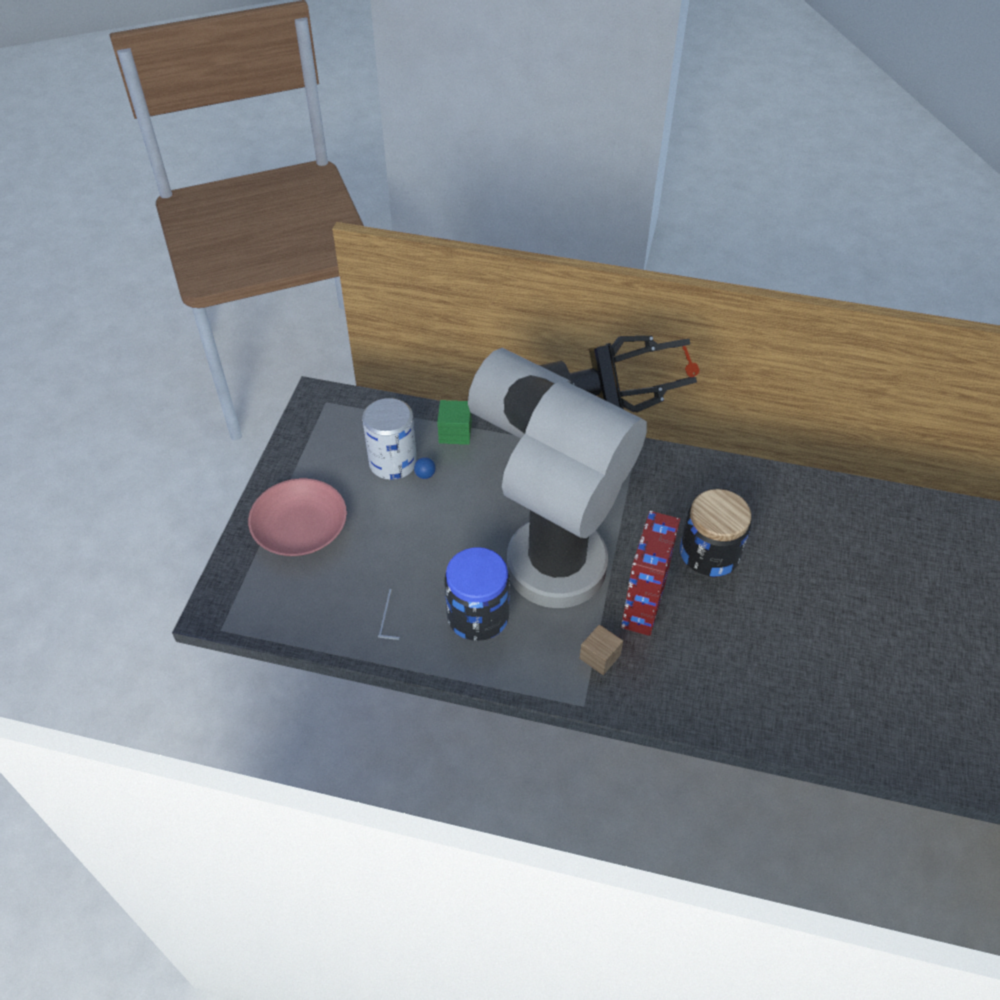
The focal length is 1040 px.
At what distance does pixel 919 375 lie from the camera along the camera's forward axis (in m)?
1.730

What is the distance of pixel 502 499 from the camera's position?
62.20 inches

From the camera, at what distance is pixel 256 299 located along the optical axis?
2.936 metres

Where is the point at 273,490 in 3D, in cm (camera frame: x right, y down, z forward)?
(-33.8, -1.4, 155.8)

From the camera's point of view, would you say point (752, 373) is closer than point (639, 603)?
No

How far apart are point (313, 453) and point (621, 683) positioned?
606 mm

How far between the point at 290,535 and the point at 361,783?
0.726 metres

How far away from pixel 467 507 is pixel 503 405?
6.73 inches

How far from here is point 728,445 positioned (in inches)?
77.37

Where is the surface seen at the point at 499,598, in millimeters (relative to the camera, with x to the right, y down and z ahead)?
(-1, 128, 1363)

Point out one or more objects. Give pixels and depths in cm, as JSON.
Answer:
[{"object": "box", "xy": [649, 572], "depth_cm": 132.2}, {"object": "cube", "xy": [454, 422], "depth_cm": 161.1}]

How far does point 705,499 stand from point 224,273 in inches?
52.17

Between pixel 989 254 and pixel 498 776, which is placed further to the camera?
pixel 989 254

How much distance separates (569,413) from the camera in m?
1.300

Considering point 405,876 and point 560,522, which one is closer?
point 405,876

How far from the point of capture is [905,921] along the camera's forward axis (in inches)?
74.52

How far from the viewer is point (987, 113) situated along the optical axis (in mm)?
3291

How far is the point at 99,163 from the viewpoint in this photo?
10.950ft
